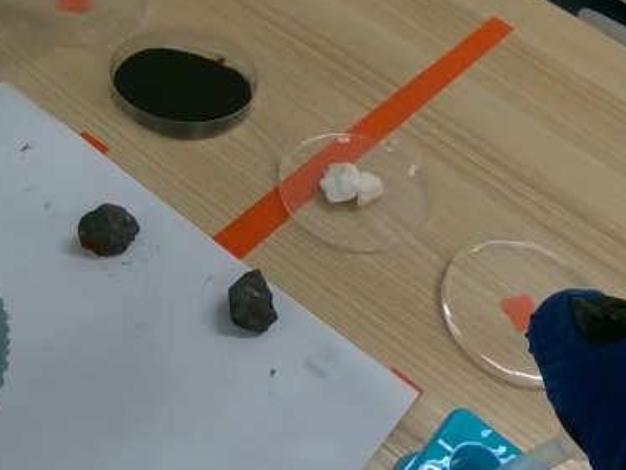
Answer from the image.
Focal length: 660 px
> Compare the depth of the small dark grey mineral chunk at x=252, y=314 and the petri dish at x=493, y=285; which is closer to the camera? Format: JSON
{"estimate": "small dark grey mineral chunk"}
